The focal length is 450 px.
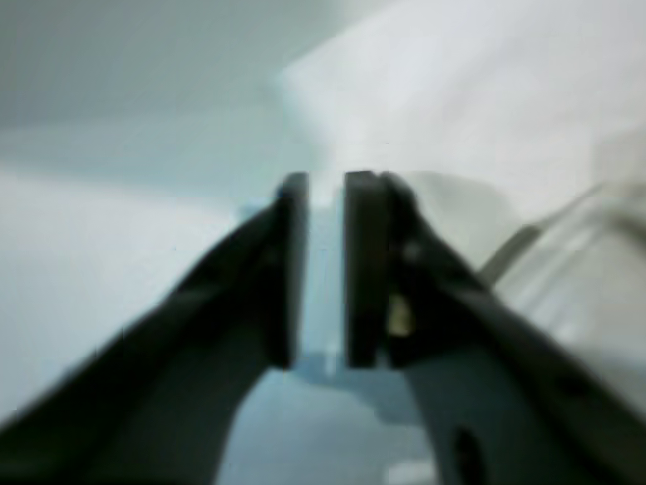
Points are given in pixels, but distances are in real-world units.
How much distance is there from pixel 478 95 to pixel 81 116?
5.62 inches

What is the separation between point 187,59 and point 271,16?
3.3 cm

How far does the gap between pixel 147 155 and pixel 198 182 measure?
0.02 metres

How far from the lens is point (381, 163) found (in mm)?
148

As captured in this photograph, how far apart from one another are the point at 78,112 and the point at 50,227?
0.05m

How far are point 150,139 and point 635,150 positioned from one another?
0.530 ft

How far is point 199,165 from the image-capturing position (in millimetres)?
164

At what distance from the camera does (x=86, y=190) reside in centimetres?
17.6

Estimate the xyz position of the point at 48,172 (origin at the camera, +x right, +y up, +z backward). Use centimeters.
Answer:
(-10.6, 2.7, -17.9)

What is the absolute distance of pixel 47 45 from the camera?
0.17 meters

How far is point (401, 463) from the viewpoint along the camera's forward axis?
158 millimetres

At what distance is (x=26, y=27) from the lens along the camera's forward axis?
172mm

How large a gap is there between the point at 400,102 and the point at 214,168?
0.226ft

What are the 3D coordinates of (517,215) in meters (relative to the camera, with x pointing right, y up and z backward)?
(0.060, 0.009, -0.137)

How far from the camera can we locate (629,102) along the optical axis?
0.13 m

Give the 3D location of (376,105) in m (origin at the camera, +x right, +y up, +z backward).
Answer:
(0.018, 0.045, -0.146)

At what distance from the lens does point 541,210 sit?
5.32 inches

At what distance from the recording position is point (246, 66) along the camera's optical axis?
15.4 cm
